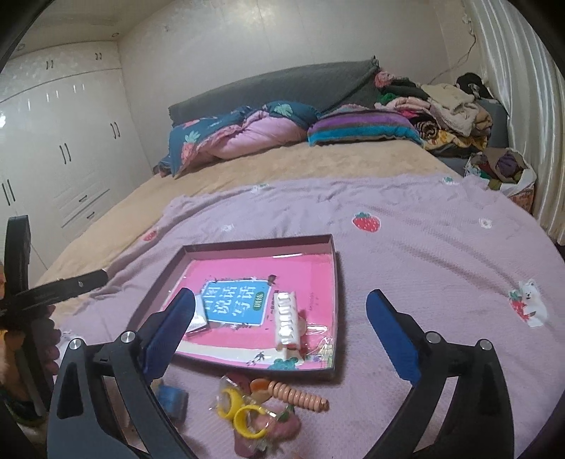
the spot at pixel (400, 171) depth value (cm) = 61.2
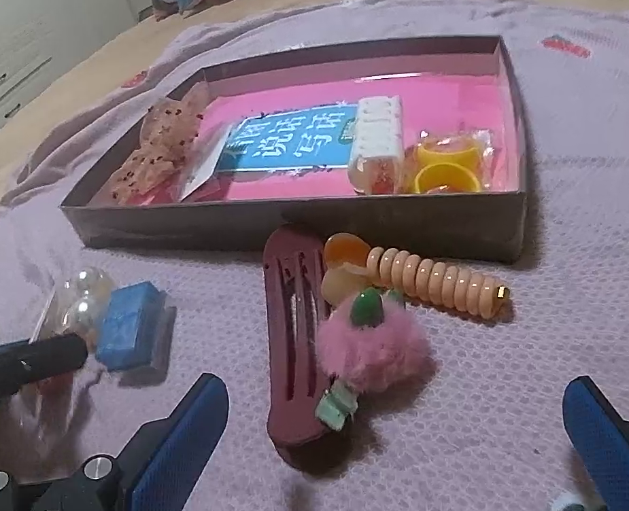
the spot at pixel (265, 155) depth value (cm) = 29.4
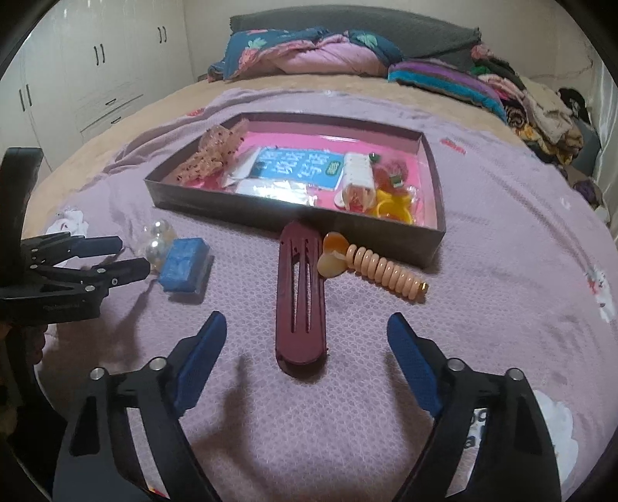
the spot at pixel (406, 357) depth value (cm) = 8.6
